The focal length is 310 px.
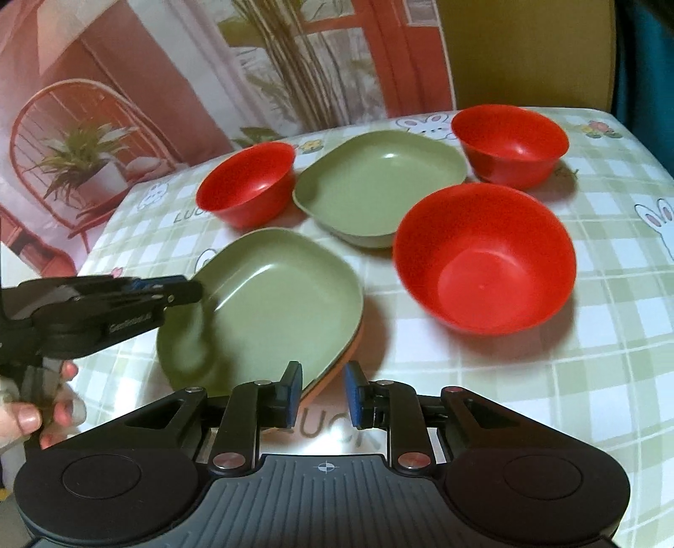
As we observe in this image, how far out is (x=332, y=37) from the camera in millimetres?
335

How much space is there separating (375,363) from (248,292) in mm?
113

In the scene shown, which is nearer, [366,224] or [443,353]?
[443,353]

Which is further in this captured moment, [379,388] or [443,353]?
[443,353]

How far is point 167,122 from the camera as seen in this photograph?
470 millimetres

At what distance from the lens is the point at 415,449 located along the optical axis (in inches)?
2.34

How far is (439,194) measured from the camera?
0.679ft

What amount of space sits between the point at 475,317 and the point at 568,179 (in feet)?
0.667

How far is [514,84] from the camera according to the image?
0.363 meters

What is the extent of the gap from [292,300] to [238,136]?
0.428 m

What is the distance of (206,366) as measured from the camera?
222mm

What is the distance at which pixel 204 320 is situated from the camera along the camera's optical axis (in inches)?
9.54

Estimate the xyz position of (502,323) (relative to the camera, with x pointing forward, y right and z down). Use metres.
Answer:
(0.191, 0.124, 0.020)

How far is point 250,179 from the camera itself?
0.365 meters

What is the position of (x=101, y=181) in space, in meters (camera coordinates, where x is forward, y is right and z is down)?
(0.568, -0.505, -0.261)

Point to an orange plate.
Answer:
(337, 371)

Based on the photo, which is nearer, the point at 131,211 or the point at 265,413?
the point at 265,413

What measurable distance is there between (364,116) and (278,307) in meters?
0.383
